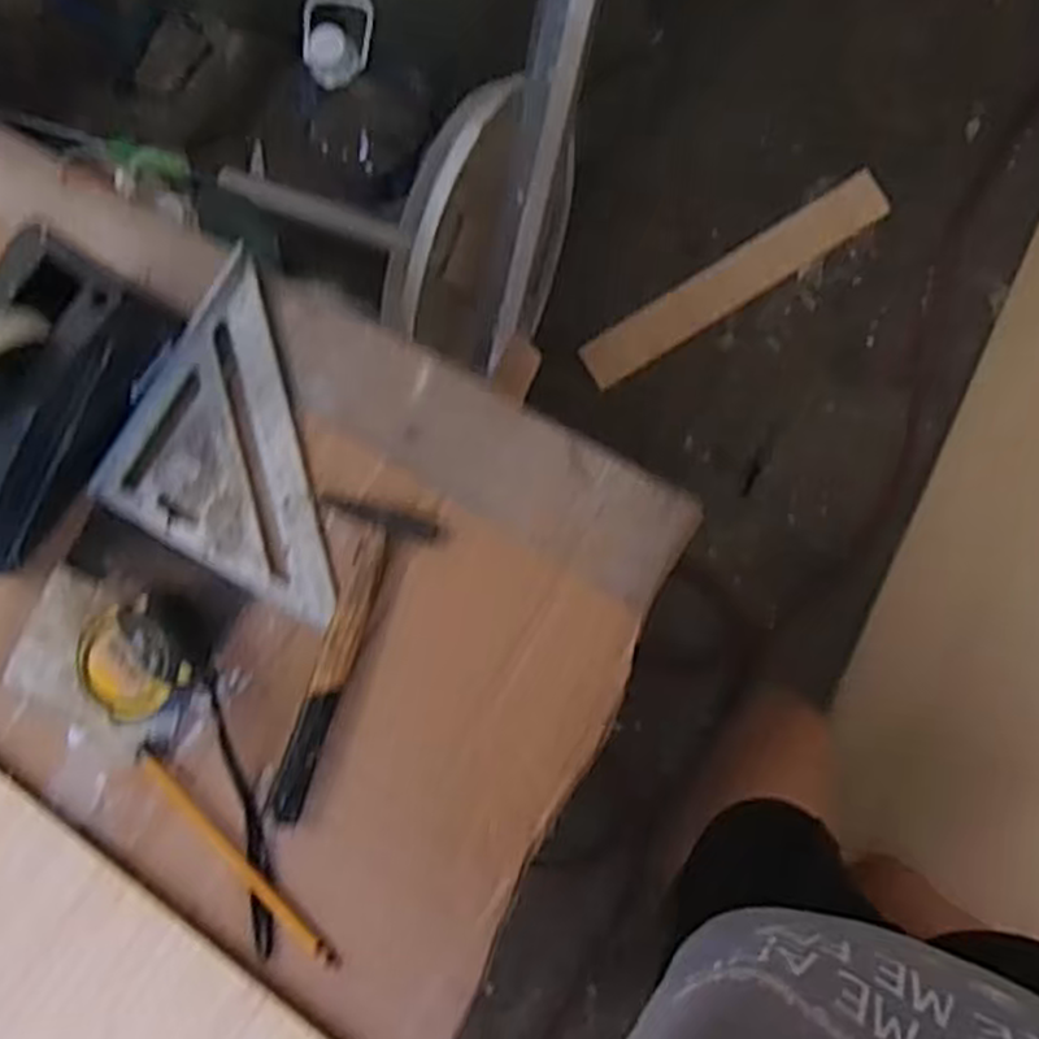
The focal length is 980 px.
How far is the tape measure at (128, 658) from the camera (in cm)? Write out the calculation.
Edges: (97, 612), (160, 714)
Physical span ≈ 7.4 cm
Span in pixels = √((160 - 97)² + (714 - 612)²) = 120 px
Distance from the camera = focal length × physical span / span in pixels = 980 × 7.4 / 120 = 60.4 cm
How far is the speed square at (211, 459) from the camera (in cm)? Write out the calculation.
Edges: (250, 257), (104, 509)
Physical span ≈ 18.8 cm
Span in pixels = √((250 - 104)² + (509 - 257)²) = 291 px
Distance from the camera = focal length × physical span / span in pixels = 980 × 18.8 / 291 = 63.3 cm
